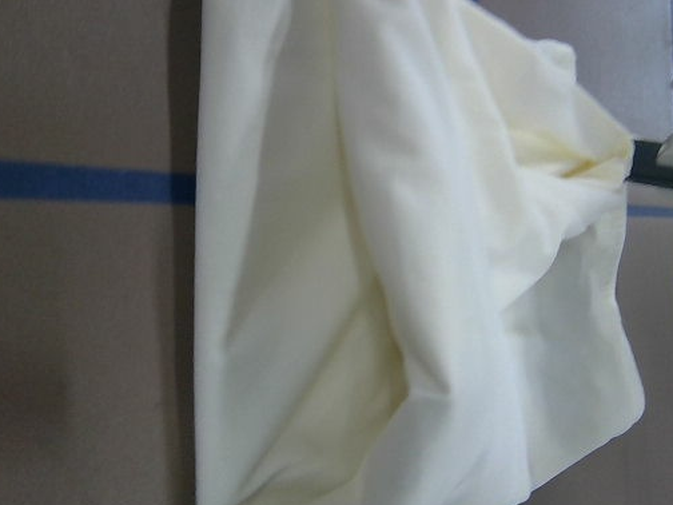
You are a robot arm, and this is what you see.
(1) For this image, determine the depth of the spot at <8, 231>. I need it in mm. Just the number.
Solution: 167
(2) Where along the depth axis is the spot at <223, 345>, counting from the camera, in mm? Just the number.
Solution: 208
(3) Could you estimate how far the spot at <552, 305> is from the camera, in mm? Just the number.
Solution: 389
(4) Judge whether the spot at <426, 454> lies more than 400 millimetres away from the camera.
Solution: no
(5) How far does the camera sit from the spot at <325, 259>, in mm? Just the number.
Solution: 230
(6) How far is the spot at <361, 412> from where the picture was taken, in mm? Just the number.
Solution: 233
(7) Say the depth of the spot at <413, 501>. I need it in mm. Just the number.
Solution: 196
